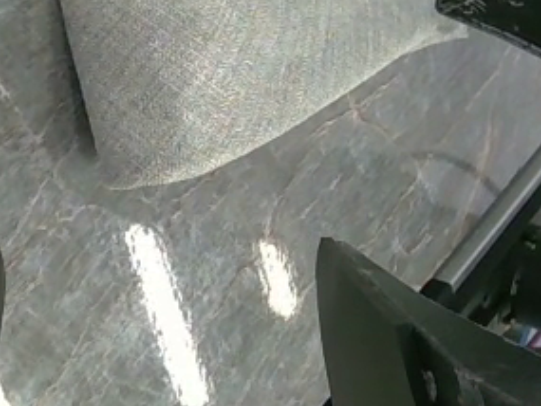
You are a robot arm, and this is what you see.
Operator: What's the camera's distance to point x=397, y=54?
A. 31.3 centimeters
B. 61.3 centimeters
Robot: A
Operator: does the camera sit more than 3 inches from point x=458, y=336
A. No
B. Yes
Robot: B
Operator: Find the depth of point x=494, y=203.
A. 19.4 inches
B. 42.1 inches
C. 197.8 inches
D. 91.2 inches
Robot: A
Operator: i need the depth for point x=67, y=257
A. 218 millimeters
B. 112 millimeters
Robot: A
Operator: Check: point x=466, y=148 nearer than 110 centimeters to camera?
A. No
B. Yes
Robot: B
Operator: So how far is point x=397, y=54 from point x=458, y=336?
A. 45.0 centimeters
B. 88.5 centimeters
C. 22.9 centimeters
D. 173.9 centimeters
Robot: C
